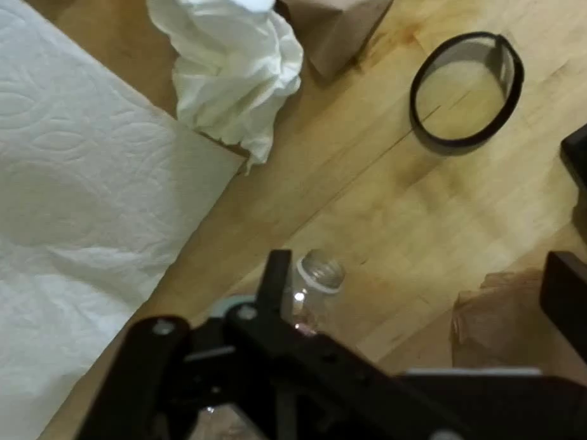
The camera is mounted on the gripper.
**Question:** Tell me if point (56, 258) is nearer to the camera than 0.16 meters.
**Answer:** No

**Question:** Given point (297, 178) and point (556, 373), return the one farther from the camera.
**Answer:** Point (556, 373)

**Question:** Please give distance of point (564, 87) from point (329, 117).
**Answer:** 0.135 meters

